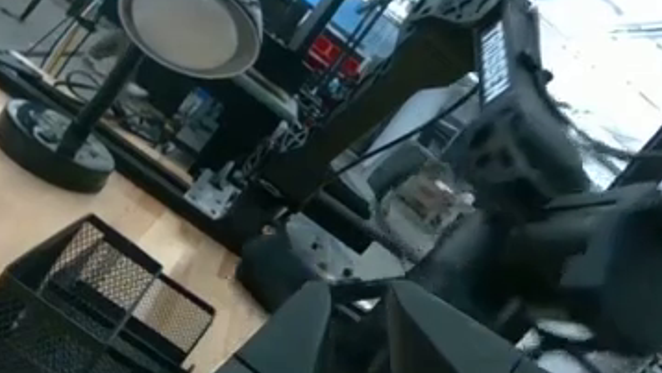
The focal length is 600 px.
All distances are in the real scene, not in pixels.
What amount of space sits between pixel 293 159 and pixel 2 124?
0.320m

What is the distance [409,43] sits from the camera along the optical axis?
1.960ft

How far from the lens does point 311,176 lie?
0.740 metres

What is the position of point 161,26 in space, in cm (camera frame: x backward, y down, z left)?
(-52.6, -14.1, 15.0)

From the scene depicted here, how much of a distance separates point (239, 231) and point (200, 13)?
32.2cm

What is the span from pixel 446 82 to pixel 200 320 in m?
0.330

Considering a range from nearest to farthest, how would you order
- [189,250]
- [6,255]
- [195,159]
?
[6,255] < [189,250] < [195,159]

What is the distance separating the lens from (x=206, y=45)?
53.2 cm

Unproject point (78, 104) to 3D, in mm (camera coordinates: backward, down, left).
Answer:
(-762, -106, 327)

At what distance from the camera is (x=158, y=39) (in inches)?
21.10

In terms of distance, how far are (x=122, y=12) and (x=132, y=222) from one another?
0.717ft

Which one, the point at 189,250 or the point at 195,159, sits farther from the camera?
the point at 195,159

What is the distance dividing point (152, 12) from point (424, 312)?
489 mm

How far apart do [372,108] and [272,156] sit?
15.3 centimetres

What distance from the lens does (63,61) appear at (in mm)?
865

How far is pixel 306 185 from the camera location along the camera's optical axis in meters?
0.749

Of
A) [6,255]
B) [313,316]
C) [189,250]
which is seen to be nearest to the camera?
[313,316]

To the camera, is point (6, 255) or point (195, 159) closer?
point (6, 255)

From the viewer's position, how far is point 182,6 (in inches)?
20.05

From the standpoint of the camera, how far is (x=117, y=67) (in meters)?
0.610

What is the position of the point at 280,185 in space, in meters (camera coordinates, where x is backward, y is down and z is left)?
(-0.752, -0.001, 0.064)

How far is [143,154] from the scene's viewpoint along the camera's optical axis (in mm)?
772
